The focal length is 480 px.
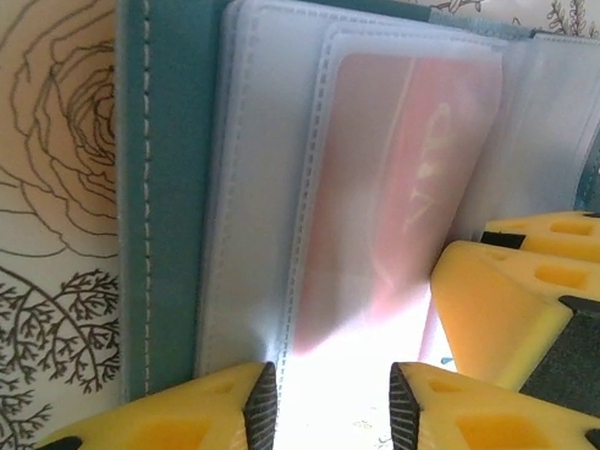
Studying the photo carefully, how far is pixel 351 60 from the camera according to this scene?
0.246ft

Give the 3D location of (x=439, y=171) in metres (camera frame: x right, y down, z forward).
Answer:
(0.031, -0.012, 0.104)

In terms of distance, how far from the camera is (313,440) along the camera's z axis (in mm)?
129

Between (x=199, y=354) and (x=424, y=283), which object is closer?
(x=199, y=354)

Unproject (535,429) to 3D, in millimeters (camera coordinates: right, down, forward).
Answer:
(33, 28, 65)

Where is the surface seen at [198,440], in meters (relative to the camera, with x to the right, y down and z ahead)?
(-0.015, 0.032, 0.072)

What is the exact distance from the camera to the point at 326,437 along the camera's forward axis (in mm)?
132

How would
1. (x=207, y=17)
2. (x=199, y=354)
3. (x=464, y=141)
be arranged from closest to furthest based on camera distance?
(x=207, y=17), (x=199, y=354), (x=464, y=141)

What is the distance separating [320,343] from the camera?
0.345 feet

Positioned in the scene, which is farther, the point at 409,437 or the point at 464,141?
the point at 464,141

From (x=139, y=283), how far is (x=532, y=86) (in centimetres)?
10.1

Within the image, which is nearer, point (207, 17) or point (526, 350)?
point (207, 17)

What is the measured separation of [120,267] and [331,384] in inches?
2.66

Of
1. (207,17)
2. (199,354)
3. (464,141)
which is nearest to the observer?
(207,17)

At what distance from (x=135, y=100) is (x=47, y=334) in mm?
39

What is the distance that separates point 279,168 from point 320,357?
5.1 cm

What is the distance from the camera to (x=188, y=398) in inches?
2.99

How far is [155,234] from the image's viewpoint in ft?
0.23

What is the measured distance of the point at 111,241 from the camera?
0.245ft

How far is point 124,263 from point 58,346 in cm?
2.0

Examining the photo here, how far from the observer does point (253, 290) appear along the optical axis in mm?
84

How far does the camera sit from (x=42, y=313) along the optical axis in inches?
2.86

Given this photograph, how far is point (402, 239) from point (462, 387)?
0.04m
